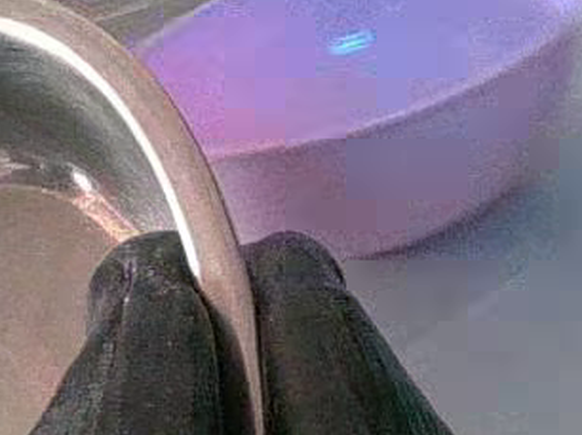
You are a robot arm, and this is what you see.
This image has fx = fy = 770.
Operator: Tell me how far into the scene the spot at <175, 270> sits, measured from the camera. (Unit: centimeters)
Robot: around 8.2 centimeters
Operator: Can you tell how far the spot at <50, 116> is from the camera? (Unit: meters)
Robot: around 0.125 meters
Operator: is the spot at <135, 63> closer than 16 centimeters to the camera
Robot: yes
